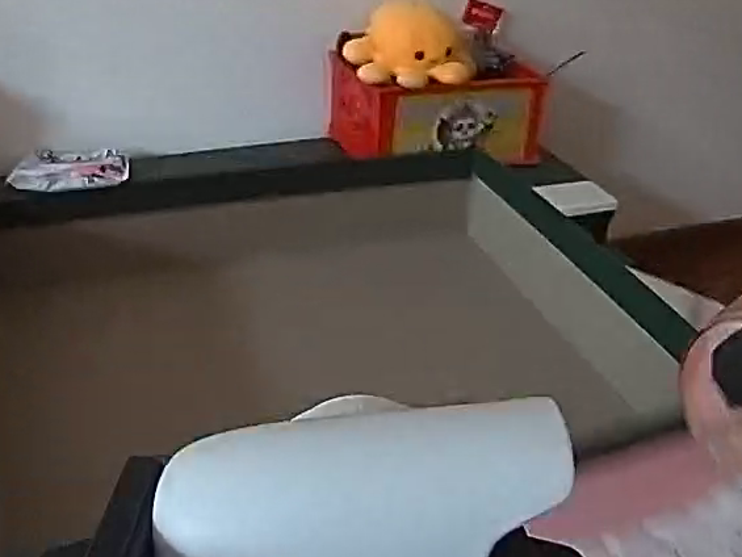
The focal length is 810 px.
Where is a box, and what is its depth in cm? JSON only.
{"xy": [491, 117], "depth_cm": 129.2}
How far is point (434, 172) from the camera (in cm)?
45.2
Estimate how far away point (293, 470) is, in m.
0.09
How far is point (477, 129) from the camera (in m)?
1.30
